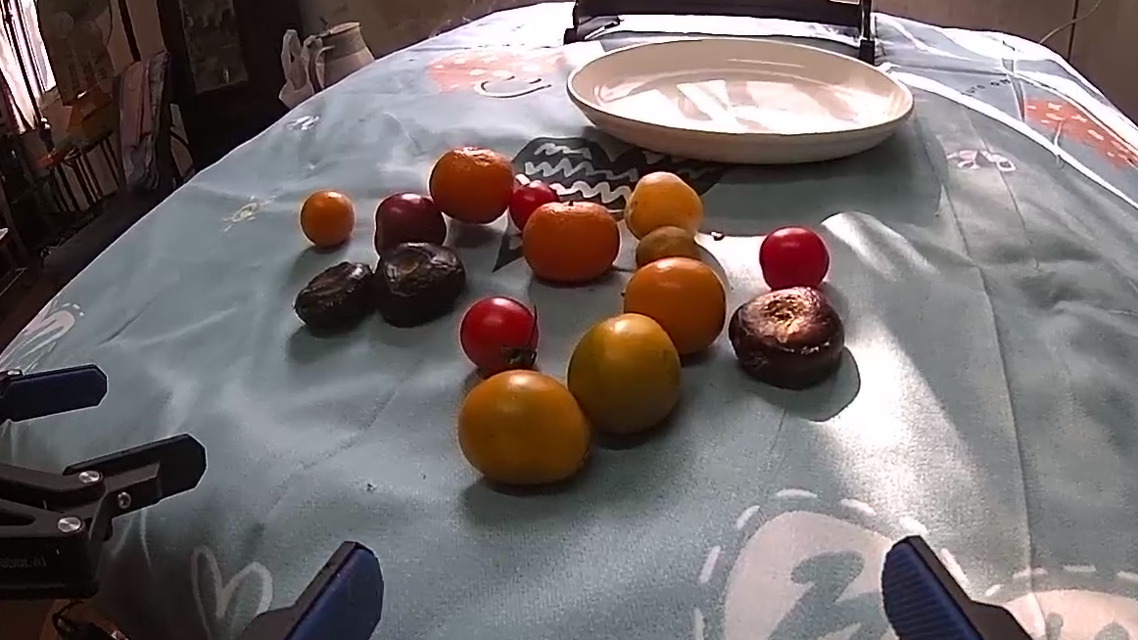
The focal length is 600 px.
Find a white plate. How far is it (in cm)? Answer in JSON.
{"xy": [716, 99], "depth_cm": 44.3}
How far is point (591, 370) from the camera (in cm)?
19.3
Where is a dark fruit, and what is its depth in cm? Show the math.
Pixel: (786, 338)
Edges: (734, 348), (842, 330)
Size in the image = sqrt((842 - 734)^2 + (348 - 330)^2) = 109 px
True size: about 4.1 cm
Distance from the camera = focal length * true size / size in the image = 600 * 4.1 / 109 = 22.6 cm
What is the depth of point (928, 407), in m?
0.197
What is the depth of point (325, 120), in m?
0.500
